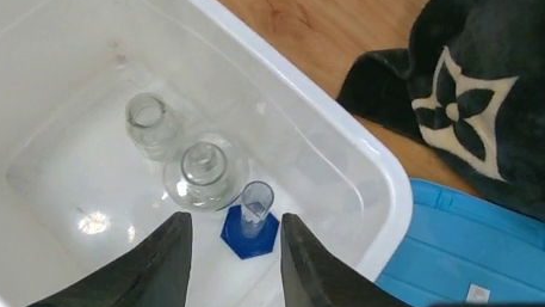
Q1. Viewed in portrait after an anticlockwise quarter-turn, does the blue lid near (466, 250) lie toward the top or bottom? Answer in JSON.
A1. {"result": "top"}

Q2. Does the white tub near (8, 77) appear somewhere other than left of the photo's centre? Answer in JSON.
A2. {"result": "no"}

